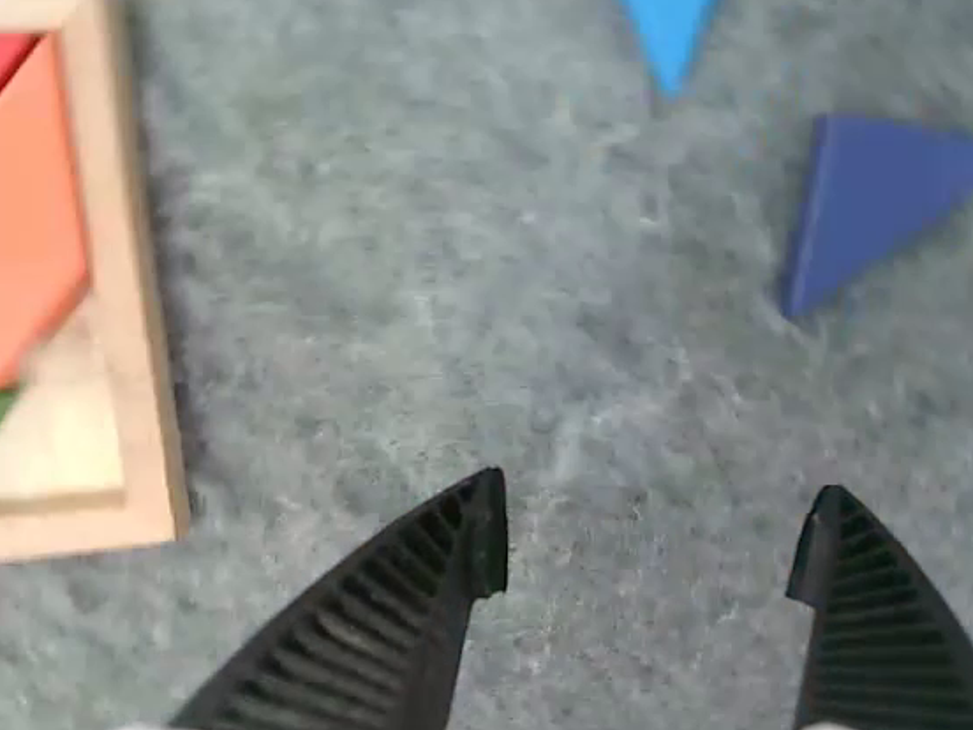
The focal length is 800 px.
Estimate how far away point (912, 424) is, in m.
0.200
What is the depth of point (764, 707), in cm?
20.9
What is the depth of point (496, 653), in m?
0.202
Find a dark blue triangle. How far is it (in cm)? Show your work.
Position in the image: (891, 177)
Endpoints: (820, 118), (907, 242)
Span in the image = √((907 − 820)² + (242 − 118)²) = 151 px
Actual span ≈ 3.5 cm
Distance = focal length × actual span ÷ span in the image = 800 × 3.5 ÷ 151 = 18.5 cm
